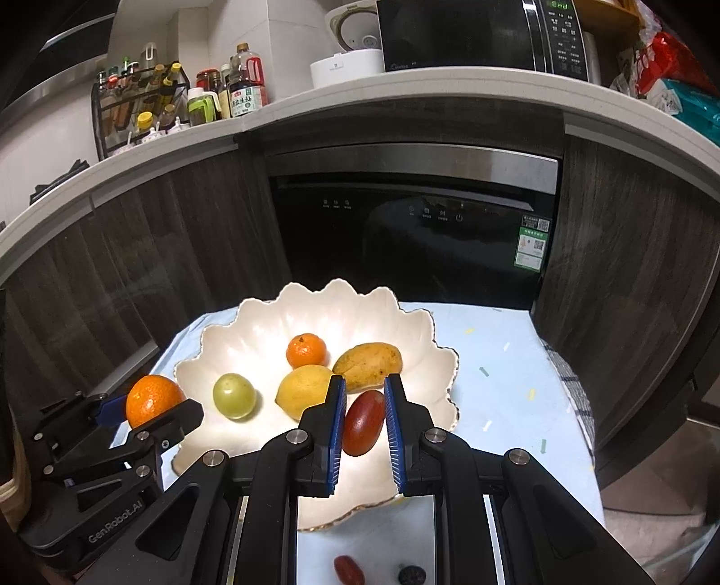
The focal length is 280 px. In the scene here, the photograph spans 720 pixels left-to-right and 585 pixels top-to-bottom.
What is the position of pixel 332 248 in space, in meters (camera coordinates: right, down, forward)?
(-0.071, -0.135, 0.598)

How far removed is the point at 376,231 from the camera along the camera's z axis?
506mm

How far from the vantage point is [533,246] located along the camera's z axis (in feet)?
1.15

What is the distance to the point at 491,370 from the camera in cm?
29.1

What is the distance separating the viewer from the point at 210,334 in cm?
29.4

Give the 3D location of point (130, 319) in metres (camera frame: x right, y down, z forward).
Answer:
(-0.484, 0.020, 0.421)

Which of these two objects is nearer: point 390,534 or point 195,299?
point 390,534

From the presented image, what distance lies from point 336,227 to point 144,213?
408 mm

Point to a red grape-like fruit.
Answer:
(349, 569)

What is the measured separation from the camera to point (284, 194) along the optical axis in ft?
1.90

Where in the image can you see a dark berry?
(412,575)

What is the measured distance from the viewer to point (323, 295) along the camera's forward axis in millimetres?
346

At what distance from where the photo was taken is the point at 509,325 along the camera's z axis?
13.28 inches

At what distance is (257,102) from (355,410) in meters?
0.76

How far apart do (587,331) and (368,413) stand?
45.2 centimetres

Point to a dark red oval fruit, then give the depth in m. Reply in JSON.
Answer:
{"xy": [362, 423], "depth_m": 0.107}

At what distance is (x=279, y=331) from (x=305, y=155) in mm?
367

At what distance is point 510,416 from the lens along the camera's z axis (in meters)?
0.24

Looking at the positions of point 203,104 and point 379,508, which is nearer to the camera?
point 379,508
